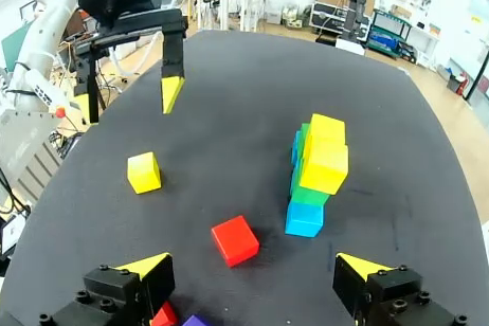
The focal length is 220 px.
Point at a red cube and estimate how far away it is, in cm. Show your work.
Pixel: (237, 243)
Edges: (219, 248), (252, 232)
Apparent size = sqrt((252 - 219)^2 + (248 - 232)^2) = 37 px
Actual size: about 2.9 cm
Distance from the camera = focal length * actual size / apparent size = 220 * 2.9 / 37 = 17.2 cm
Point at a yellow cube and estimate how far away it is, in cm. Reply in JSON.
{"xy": [143, 167], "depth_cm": 21.1}
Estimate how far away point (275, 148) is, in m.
0.28
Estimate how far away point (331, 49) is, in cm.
55.4
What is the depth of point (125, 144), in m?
0.27
